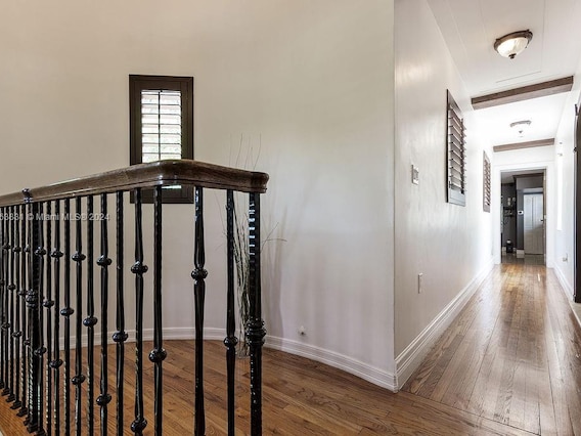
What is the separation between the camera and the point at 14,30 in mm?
2474

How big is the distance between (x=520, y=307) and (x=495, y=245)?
381cm

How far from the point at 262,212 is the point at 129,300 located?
4.16 feet

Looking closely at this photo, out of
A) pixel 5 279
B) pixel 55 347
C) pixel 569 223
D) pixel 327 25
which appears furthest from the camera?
pixel 569 223

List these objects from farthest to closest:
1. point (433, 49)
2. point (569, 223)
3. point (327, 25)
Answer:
point (569, 223), point (433, 49), point (327, 25)

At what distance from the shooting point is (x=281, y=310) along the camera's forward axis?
7.93 feet

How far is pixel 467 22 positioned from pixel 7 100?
3478mm

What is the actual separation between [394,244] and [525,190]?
30.9 feet

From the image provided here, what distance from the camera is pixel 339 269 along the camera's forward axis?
2.11m

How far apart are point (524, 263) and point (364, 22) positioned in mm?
7000

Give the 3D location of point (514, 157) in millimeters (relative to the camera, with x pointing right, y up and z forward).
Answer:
(4520, 1229, 6565)

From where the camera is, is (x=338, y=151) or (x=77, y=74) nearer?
(x=338, y=151)

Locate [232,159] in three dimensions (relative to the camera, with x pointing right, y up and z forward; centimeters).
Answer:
(-44, 46, 262)

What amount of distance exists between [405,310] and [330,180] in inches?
36.4

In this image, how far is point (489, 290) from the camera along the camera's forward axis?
4263 millimetres

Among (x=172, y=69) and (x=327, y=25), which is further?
(x=172, y=69)

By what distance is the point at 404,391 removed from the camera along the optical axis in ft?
5.92

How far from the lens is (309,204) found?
226cm

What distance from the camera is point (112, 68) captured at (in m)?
2.64

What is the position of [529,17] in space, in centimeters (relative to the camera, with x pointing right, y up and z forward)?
(184, 153, 249)

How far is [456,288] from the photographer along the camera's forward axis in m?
3.29

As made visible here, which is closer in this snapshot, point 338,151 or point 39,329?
point 39,329

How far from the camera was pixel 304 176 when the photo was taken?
2279 millimetres
